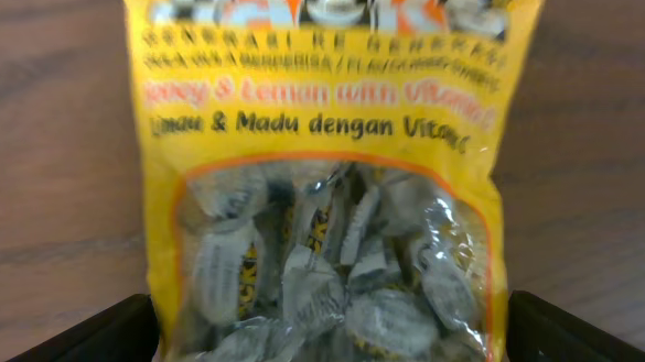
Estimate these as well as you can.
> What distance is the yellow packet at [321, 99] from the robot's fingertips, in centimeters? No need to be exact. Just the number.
6
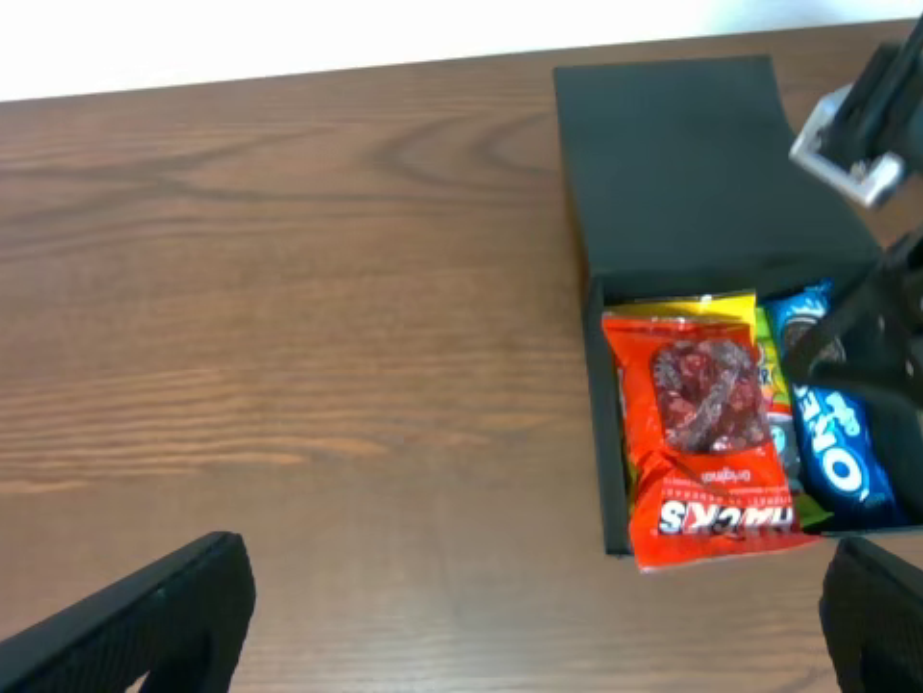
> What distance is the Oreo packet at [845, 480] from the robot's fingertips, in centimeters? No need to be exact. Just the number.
39
